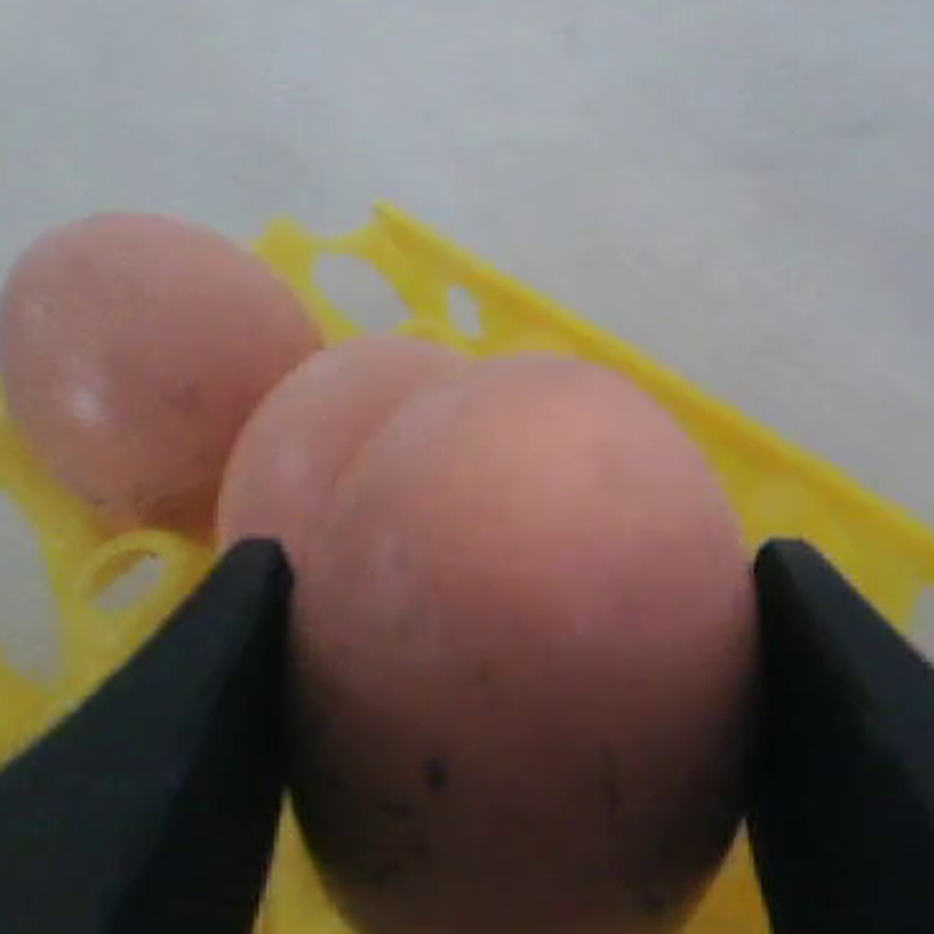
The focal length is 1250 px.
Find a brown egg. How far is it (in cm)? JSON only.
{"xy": [526, 602], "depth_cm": 9.4}
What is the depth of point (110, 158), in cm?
32.5
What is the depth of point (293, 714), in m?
0.103
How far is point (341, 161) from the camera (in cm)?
30.4
